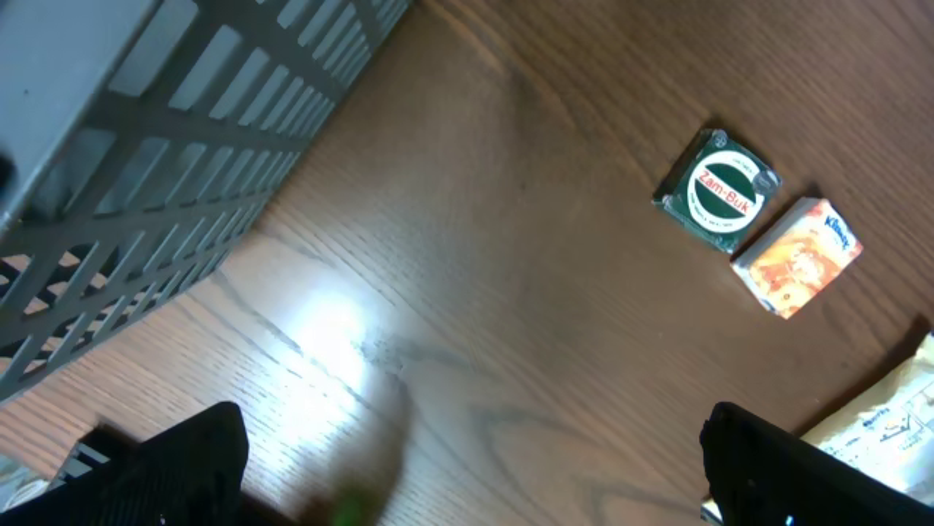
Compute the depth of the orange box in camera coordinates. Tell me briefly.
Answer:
33.1 cm.
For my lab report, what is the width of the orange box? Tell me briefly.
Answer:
I'd estimate 7.5 cm.
